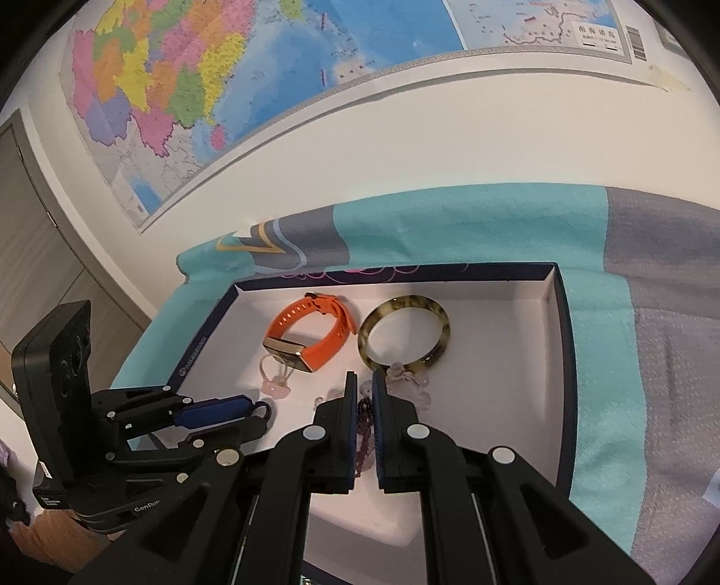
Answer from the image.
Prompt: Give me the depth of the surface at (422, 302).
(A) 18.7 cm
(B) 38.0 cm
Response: A

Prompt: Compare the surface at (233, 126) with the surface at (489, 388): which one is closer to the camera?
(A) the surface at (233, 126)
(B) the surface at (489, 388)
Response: B

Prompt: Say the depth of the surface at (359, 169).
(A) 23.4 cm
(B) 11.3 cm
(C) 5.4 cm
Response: A

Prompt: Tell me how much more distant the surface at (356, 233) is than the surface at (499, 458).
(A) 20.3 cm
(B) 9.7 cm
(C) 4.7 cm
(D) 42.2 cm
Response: A

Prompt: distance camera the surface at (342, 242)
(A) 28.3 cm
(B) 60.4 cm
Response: A

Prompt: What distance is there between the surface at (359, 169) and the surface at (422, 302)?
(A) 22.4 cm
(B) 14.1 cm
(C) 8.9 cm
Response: B

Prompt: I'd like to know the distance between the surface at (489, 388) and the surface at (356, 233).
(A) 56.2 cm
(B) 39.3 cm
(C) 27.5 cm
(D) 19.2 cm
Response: D

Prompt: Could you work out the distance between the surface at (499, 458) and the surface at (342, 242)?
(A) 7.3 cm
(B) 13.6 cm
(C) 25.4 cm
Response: C

